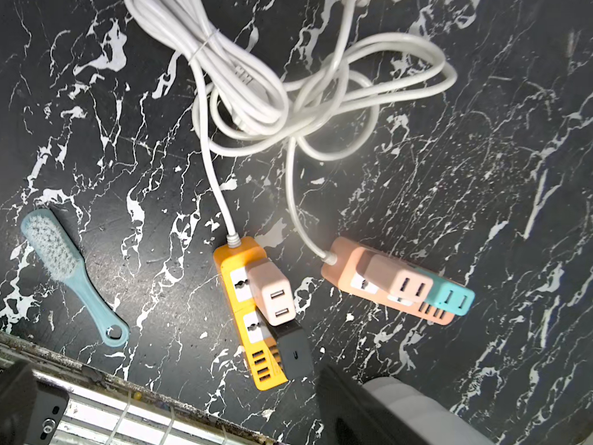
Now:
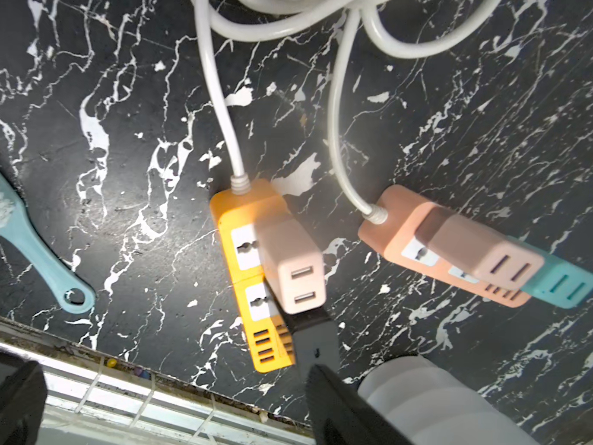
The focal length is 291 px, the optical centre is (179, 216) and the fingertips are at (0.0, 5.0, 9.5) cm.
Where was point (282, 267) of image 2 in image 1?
[264, 291]
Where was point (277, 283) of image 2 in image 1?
[263, 305]
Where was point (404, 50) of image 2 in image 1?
[324, 156]
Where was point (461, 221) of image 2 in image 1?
[380, 258]
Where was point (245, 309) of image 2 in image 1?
[244, 333]
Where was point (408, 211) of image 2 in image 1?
[349, 254]
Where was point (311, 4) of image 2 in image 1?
[265, 137]
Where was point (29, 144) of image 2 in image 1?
[91, 220]
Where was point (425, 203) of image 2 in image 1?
[359, 247]
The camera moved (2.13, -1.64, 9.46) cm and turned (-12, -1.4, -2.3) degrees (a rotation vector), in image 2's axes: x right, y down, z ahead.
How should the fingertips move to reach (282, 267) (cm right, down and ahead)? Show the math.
In image 1: (264, 291)
Lens distortion: small, but non-square pixels can throw off triangulation
Depth by eye ≈ 15.9 cm
Right of the camera ≈ 5.7 cm
Down from the camera ≈ 2.6 cm
Offset = (right, down, depth) − fingertips = (5.7, 2.6, 15.9) − (0.0, 5.0, 9.5) = (5.7, -2.4, 6.4) cm
Between the fingers? no
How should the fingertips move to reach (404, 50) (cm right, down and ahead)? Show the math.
In image 1: (324, 156)
Lens distortion: small
Without the rotation = (324, 156) rotated by (12, 1.4, 2.3) degrees = (347, 94)
Parallax in x = 347 − 404 = -57 px
Pixels from centre = 347 − 179 = 168 px
Depth = (focal length × move right − pixels from centre × move ahead) / parallax = (291 × 2.13 − 168 × 9.46) / (-57) = (619.83 − 1589.28) / (-57) = -969.45 / (-57) = 17.0 cm
Right of the camera ≈ 13.2 cm
Down from the camera ≈ -9.1 cm
Offset = (right, down, depth) − fingertips = (13.2, -9.1, 17.0) − (0.0, 5.0, 9.5) = (13.2, -14.1, 7.5) cm
Between the fingers? no
